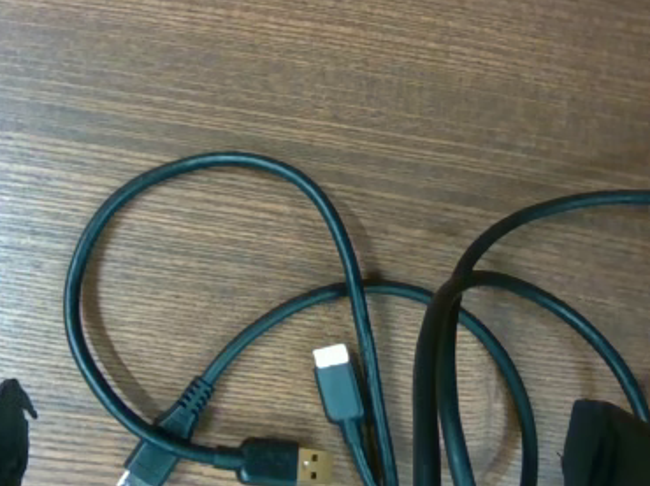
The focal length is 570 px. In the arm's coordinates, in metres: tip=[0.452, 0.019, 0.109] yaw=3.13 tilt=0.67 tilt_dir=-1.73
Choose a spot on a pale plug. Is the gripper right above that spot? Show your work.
Pale plug: at (334, 381)
Spot straight below the gripper: (267, 385)
Gap right in the picture ≈ 0.023 m
Gap up in the picture ≈ 0.002 m
Picture right, in the arm's axes = (cos(yaw), sin(yaw)) = (cos(3.13), sin(3.13)) = (-1.000, 0.012)
Picture up, in the arm's axes = (-sin(yaw), cos(yaw)) = (-0.012, -1.000)
Move = gap right × picture right + gap up × picture up = 0.023 × (-1.000, 0.012) + 0.002 × (-0.012, -1.000) = (-0.023, -0.002) m
Target = tip + move = (0.452, 0.019) + (-0.023, -0.002) = (0.429, 0.017) m
Distance to move = √((-0.023)² + (-0.002)²) = 0.023 m
Lined up (within 0.02 m)? 0.023 ≥ 0.02, so no
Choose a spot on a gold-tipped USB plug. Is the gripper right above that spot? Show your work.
Gold-tipped USB plug: at (288, 465)
Spot straight below the gripper: (267, 385)
Gap right in the picture ≈ 0.007 m
Gap up in the picture ≈ -0.026 m
Picture right, in the arm's axes = (cos(yaw), sin(yaw)) = (cos(3.13), sin(3.13)) = (-1.000, 0.012)
Picture up, in the arm's axes = (-sin(yaw), cos(yaw)) = (-0.012, -1.000)
Move = gap right × picture right + gap up × picture up = 0.007 × (-1.000, 0.012) + (-0.026) × (-0.012, -1.000) = (-0.007, 0.026) m
Target = tip + move = (0.452, 0.019) + (-0.007, 0.026) = (0.445, 0.045) m
Distance to move = √((-0.007)² + 0.026²) = 0.027 m
Lined up (within 0.02 m)? 0.027 ≥ 0.02, so no
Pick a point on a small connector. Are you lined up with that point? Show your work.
Small connector: at (151, 474)
Spot straight below the gripper: (267, 385)
Gap right in the picture ≈ -0.040 m
Gap up in the picture ≈ -0.029 m
Picture right, in the arm's axes = (cos(yaw), sin(yaw)) = (cos(3.13), sin(3.13)) = (-1.000, 0.012)
Picture up, in the arm's axes = (-sin(yaw), cos(yaw)) = (-0.012, -1.000)
Move = gap right × picture right + gap up × picture up = -0.040 × (-1.000, 0.012) + (-0.029) × (-0.012, -1.000) = (0.040, 0.029) m
Target = tip + move = (0.452, 0.019) + (0.040, 0.029) = (0.492, 0.048) m
Distance to move = √(0.040² + 0.029²) = 0.049 m
Lined up (within 0.02 m)? 0.049 ≥ 0.02, so no
